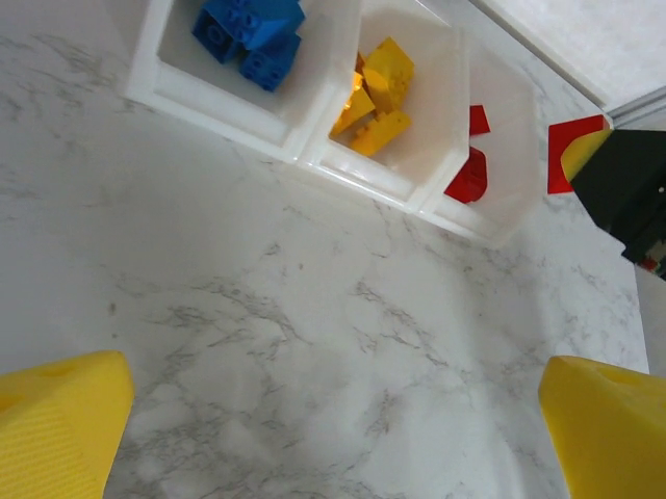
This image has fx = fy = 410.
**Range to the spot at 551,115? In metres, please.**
Close to 0.623 m.

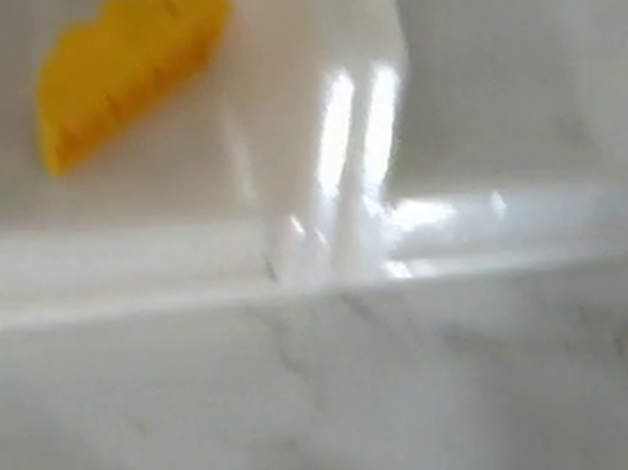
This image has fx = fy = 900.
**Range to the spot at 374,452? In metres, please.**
Close to 0.263 m.

